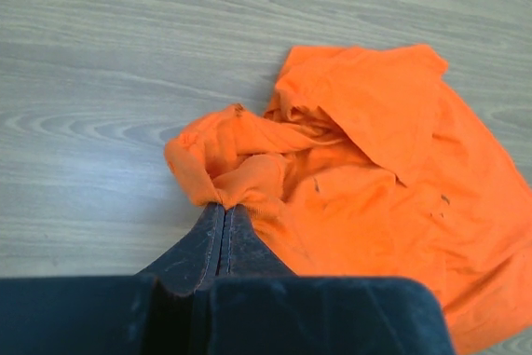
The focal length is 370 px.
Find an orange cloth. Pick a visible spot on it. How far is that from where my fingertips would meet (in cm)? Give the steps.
Where the fingertips would meet: pixel (227, 209), depth ~ 14.9 cm
Orange cloth: pixel (366, 173), depth ~ 38.1 cm
Ahead = object depth - fingertip depth = 38.1 - 14.9 = 23.2 cm
Right of the fingertips ~ 13.6 cm
Down from the fingertips ~ -1.2 cm
Distance = sqrt(ahead**2 + right**2 + down**2) = sqrt(23.2**2 + 13.6**2 + (-1.2)**2) = 26.9 cm
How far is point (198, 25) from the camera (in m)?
0.39
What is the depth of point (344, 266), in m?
0.38
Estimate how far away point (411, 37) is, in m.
0.44
